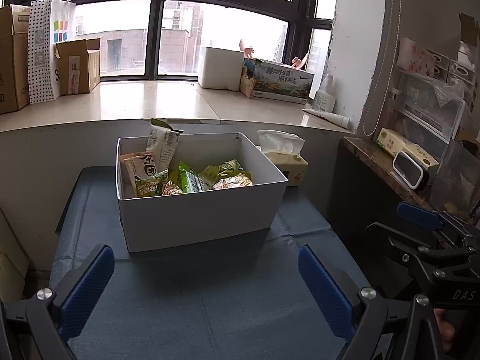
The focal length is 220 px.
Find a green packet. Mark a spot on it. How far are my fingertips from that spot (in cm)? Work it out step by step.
Where the fingertips would meet: at (207, 239), depth ≈ 13.1 cm
Green packet: at (152, 185), depth ≈ 36.1 cm
Ahead = object depth - fingertip depth = 36.1 - 13.1 = 23.0 cm
Right of the fingertips ≈ -9.1 cm
Down from the fingertips ≈ -2.7 cm
Distance = √(ahead² + right² + down²) = √(23.0² + (-9.1)² + (-2.7)²) = 24.9 cm
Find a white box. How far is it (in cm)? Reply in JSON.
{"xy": [188, 218], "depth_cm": 34.8}
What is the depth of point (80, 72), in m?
0.654
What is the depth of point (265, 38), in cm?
97.3
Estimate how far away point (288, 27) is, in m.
0.936
